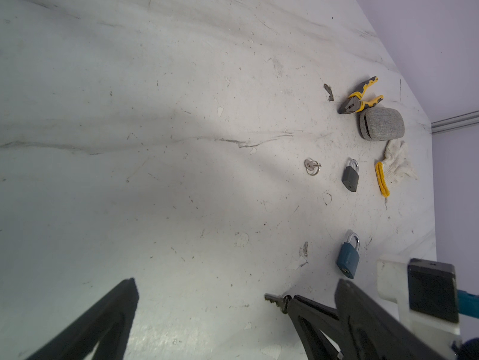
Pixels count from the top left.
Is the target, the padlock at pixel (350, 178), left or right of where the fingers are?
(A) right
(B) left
(A) right
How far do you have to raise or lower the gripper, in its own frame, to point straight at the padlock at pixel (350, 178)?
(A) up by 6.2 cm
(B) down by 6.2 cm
(B) down by 6.2 cm
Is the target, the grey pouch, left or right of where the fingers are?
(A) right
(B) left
(A) right
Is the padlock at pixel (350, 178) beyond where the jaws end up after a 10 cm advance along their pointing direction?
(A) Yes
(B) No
(A) Yes
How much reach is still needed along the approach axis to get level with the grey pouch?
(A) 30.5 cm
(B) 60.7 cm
(A) 30.5 cm
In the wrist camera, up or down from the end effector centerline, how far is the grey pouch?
up by 0.1 cm
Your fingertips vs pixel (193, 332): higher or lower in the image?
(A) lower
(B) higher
(B) higher
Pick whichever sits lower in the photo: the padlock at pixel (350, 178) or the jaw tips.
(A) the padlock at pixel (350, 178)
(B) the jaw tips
(B) the jaw tips
